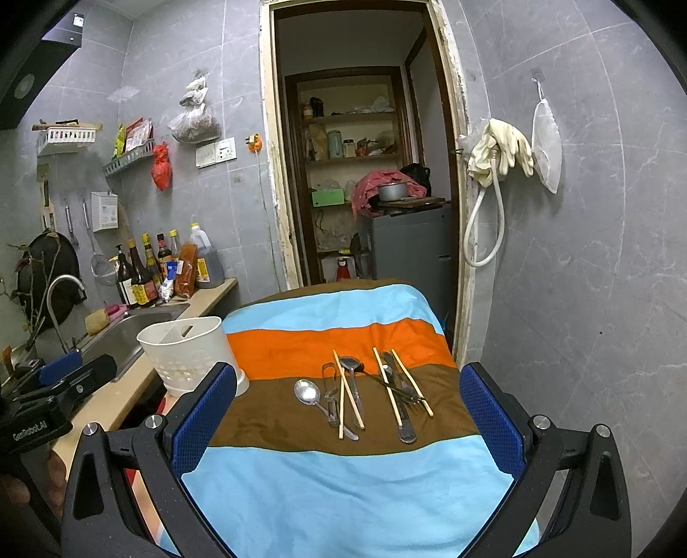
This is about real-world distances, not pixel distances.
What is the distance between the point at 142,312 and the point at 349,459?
93.0 cm

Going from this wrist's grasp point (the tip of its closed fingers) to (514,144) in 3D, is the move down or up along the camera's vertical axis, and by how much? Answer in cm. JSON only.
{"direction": "up", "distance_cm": 46.8}

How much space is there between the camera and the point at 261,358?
1.611 ft

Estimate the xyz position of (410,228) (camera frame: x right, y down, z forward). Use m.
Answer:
(0.337, -0.318, 1.320)

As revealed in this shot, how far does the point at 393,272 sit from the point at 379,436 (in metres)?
1.157

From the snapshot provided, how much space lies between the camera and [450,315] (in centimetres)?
127.7

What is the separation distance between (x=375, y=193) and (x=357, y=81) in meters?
1.101

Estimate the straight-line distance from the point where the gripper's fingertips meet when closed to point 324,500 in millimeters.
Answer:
209

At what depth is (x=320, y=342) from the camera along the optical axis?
52.4 cm

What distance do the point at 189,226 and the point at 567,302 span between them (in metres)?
1.347

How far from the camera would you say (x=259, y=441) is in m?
0.301

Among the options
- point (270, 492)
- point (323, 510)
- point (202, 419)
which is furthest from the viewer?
point (270, 492)

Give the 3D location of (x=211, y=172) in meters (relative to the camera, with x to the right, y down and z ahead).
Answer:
(-0.514, -0.446, 0.845)

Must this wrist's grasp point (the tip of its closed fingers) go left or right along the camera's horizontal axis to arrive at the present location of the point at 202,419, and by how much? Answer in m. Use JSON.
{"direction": "left", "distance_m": 0.051}

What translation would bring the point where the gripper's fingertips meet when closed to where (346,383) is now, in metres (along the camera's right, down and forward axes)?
(0.000, 0.112, 0.269)

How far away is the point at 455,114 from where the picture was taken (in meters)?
0.802

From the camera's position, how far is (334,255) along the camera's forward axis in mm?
2251

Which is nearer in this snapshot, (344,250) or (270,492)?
(270,492)

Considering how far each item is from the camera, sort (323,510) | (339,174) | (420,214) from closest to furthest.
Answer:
1. (323,510)
2. (420,214)
3. (339,174)

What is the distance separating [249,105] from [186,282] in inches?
27.61

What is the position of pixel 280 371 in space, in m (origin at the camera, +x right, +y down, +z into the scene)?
(-0.118, 0.148, 0.451)

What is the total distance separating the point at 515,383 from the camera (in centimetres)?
83.8

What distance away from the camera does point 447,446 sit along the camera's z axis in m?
0.266

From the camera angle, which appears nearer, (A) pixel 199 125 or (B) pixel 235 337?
(B) pixel 235 337

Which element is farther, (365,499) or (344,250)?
(344,250)

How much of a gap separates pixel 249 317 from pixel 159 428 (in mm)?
599

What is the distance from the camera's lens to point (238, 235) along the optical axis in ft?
3.105
